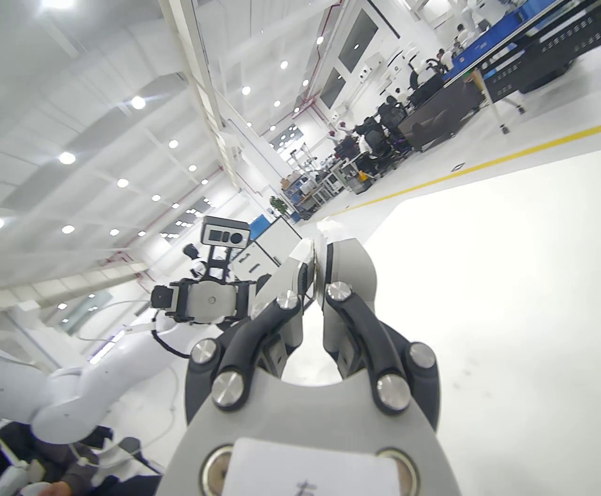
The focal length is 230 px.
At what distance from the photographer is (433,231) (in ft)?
1.49

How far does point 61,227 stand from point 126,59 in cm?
306.9

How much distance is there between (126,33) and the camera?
2.22 meters

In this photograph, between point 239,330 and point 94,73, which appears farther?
point 94,73

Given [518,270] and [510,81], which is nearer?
[518,270]

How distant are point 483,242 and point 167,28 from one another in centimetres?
395.4

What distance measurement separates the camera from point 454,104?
3266 mm

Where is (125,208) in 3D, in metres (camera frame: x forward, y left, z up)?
(4.648, 3.866, 0.672)

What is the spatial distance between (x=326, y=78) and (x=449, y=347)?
7631 mm

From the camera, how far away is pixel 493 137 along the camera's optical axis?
234.0 cm

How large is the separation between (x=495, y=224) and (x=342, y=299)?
1.261 feet

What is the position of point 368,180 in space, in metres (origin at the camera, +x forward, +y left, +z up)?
(5.159, -1.499, 1.347)

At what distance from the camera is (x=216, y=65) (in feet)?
11.62

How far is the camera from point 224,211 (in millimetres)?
6318

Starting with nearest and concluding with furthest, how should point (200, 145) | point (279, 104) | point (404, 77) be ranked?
point (404, 77)
point (200, 145)
point (279, 104)

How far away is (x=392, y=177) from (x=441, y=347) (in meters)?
4.50

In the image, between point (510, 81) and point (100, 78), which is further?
point (100, 78)

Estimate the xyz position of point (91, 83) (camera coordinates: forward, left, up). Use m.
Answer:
(2.333, 2.492, 1.827)

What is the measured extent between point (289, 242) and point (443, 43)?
16.463ft

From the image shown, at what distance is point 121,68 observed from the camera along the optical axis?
248.6 cm

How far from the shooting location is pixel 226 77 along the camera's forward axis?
13.114ft

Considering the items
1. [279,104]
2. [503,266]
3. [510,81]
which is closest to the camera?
[503,266]

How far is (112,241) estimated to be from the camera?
5.15 meters
